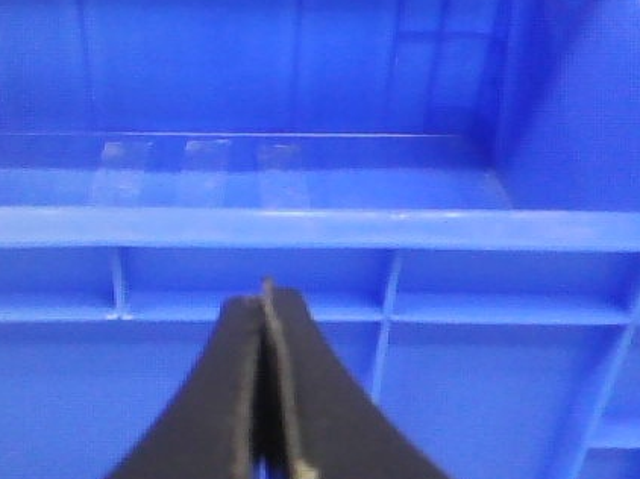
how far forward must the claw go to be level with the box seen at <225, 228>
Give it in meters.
0.052
